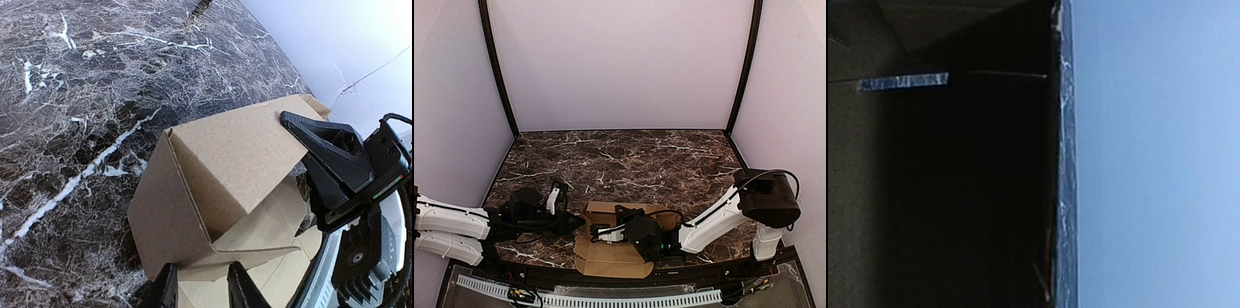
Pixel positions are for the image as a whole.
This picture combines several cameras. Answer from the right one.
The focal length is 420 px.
Looking at this photo, would you say the box wall at <885, 209> is nearer to the camera than the spot at <1174, 180>?
(A) Yes
(B) No
Answer: (A)
distance camera the spot at <1081, 172>
(A) 66.2 centimetres
(B) 111.7 centimetres
(C) 39.2 centimetres
Answer: (A)
Measure how far the box wall at <885, 209> and the spot at <1081, 172> are from each other.
(A) 53.6 centimetres
(B) 25.6 centimetres
(C) 112.1 centimetres
Answer: (A)
Tell me whether the spot at <1100, 26> is closer to the camera than the spot at <906, 116>.
(A) Yes
(B) No
Answer: (B)
Depth of the spot at <1150, 88> from the viewer?
(A) 65.0 centimetres
(B) 36.1 centimetres
(C) 116.8 centimetres
Answer: (A)
